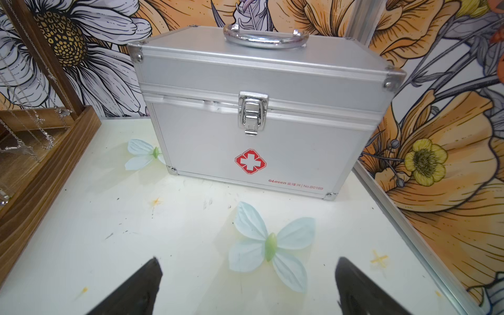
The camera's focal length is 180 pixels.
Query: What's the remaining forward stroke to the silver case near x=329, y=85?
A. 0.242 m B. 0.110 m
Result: B
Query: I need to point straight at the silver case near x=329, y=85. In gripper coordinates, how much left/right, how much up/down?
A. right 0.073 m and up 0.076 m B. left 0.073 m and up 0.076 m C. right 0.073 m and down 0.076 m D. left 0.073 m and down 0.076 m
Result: A
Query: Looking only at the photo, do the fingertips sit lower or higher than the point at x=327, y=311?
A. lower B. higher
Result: B
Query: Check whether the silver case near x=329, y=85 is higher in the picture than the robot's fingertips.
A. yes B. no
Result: A
